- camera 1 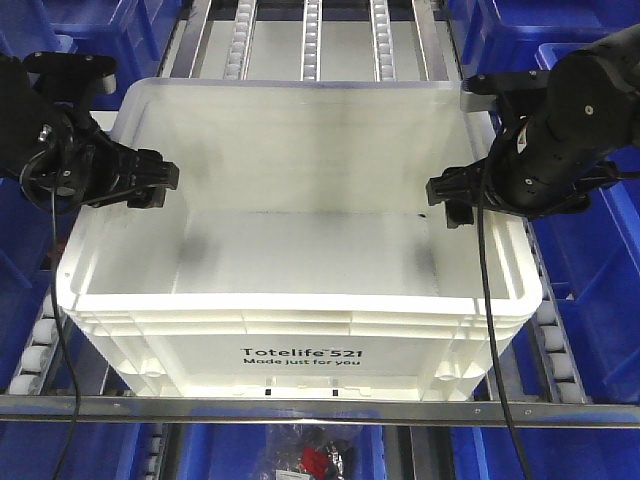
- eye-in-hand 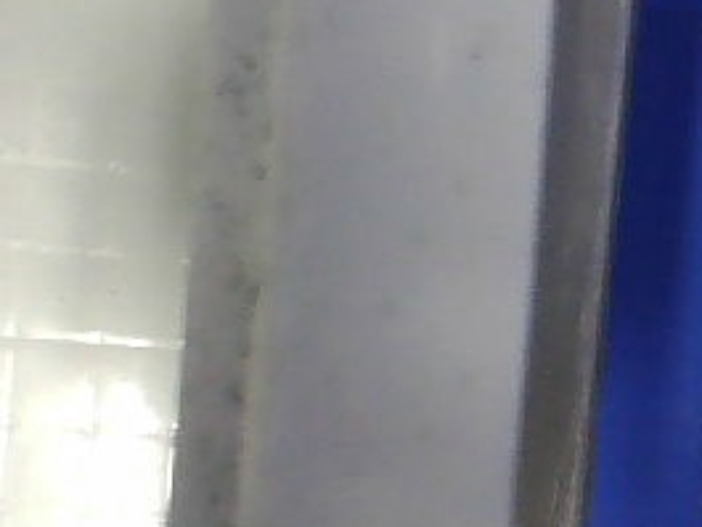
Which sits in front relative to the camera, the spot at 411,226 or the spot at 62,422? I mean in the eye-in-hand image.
The spot at 411,226.

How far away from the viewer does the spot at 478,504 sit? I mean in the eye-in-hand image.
That's 8.6cm.

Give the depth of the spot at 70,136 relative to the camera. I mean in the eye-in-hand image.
Estimated at 29.0cm.

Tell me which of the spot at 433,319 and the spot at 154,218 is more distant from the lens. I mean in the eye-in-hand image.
The spot at 154,218 is the farther one.

